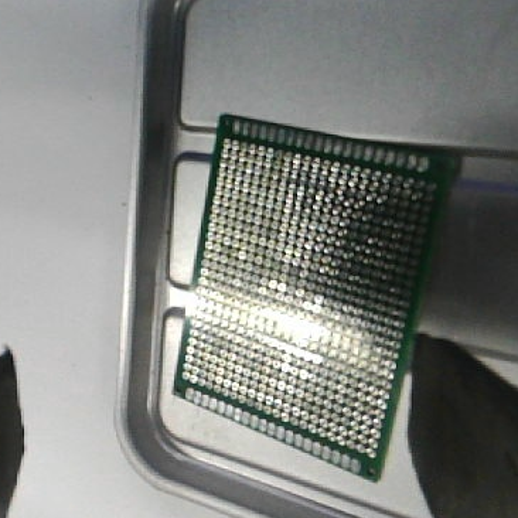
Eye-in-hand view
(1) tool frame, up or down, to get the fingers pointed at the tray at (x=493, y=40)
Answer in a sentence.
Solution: In the end effector's frame, pointing straight at the tray at (x=493, y=40) requires the gripper to move up.
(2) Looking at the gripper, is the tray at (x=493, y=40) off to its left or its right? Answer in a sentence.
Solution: Relative to the end effector, the tray at (x=493, y=40) falls on the right.
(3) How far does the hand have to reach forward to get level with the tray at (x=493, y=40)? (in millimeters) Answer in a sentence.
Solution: Moving straight along its axis, the tool tip reaches the level of the tray at (x=493, y=40) after 56 mm.
